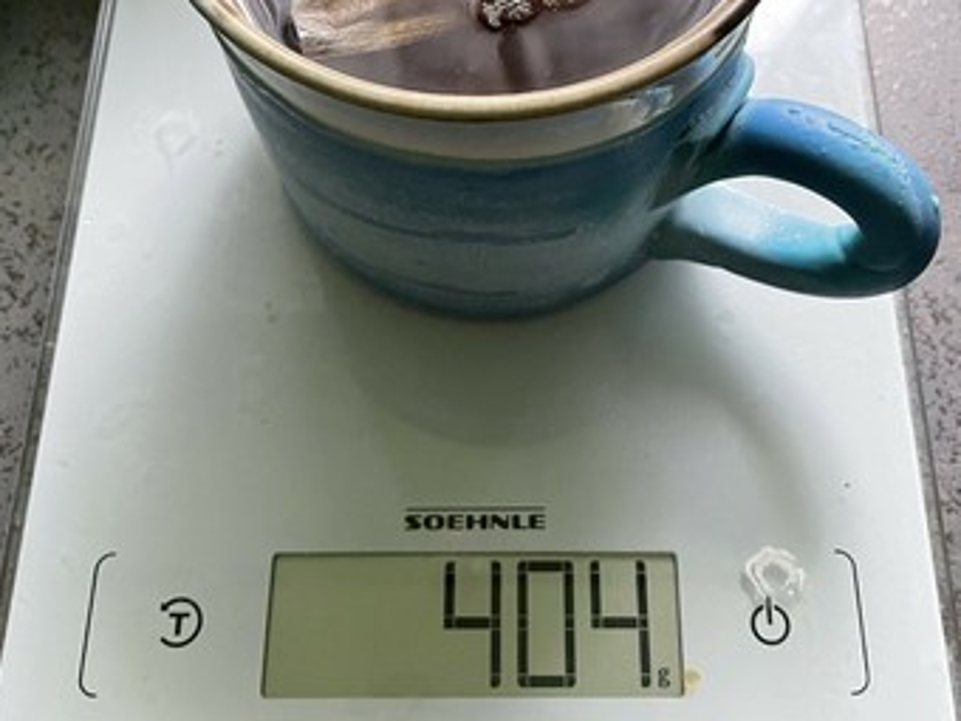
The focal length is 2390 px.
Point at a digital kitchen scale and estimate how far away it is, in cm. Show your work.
Position in the image: (456, 487)
Edges: (32, 436), (939, 555)
Apparent size = √((939 - 32)² + (555 - 436)²) = 915 px
Real size ≈ 14.5 cm
Distance from the camera = focal length × real size / apparent size = 2390 × 14.5 / 915 = 37.9 cm
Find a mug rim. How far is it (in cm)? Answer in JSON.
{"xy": [411, 97], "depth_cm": 31.8}
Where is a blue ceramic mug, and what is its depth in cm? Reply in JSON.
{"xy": [552, 142], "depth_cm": 32.8}
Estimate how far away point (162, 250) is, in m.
0.40
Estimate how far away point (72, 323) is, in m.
0.40
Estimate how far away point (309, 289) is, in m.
0.40
